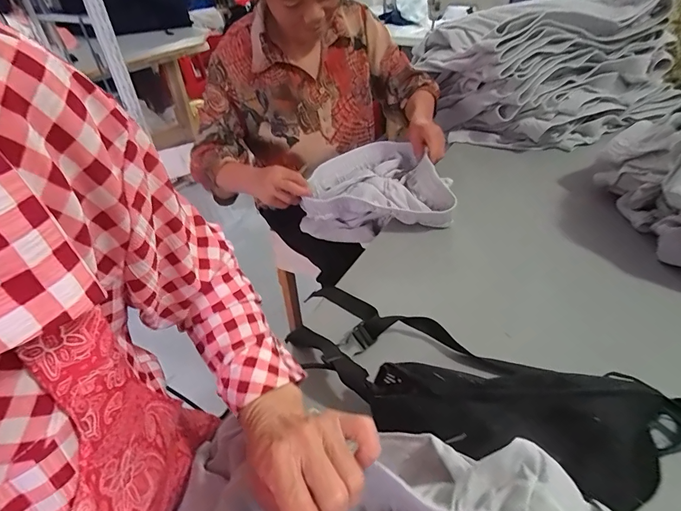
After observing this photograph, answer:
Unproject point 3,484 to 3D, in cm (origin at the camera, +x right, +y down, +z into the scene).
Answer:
(-15.1, 10.2, 17.3)

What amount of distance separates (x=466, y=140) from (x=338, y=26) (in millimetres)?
392

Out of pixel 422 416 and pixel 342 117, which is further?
pixel 342 117

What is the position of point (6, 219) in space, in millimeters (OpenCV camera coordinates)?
(-121, -13, 140)

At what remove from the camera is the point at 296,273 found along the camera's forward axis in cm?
104.7

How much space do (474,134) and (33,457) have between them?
3.232ft

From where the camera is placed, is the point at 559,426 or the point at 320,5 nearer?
the point at 559,426

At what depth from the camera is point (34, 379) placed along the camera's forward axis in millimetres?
174

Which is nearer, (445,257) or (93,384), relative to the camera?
(93,384)

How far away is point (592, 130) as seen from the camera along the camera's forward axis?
2.804 ft

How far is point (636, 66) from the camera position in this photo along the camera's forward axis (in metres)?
0.822

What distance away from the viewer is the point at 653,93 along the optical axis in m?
0.928

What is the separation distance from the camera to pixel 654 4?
81.8cm

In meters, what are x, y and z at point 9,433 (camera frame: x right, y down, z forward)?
(-0.145, 0.078, 0.169)

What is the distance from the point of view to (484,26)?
0.938 meters

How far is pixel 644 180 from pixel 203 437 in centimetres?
72.8

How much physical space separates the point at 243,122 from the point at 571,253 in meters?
0.694

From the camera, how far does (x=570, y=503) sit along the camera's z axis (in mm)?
236

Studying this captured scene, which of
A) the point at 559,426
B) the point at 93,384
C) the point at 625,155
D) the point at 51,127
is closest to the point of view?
the point at 51,127

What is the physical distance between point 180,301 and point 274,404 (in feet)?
0.379

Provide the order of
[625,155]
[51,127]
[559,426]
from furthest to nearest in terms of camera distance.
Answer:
[625,155]
[559,426]
[51,127]

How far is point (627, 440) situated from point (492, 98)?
75.7 cm

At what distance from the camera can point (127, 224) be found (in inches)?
8.83
